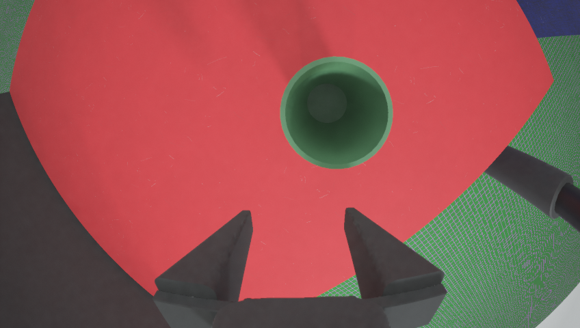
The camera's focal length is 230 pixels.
Expressed in the hand's own frame, the displacement to the cup at (x=336, y=113) is 40 millimeters to the right, 61 millimeters up and 99 millimeters forward.
The horizontal offset in the image from the tool tip to the spot at (x=95, y=52) is 295 millimeters to the left.
Using the gripper's own axes, the move from the fingertips to the spot at (x=336, y=17) is 40 millimeters to the right, 162 millimeters up and 103 millimeters forward.
The Euclidean distance from the gripper fingertips to the spot at (x=296, y=210) is 119 millimeters.
The up/down offset of the spot at (x=95, y=52) from the tool axis, in the gripper frame, is 168 millimeters up.
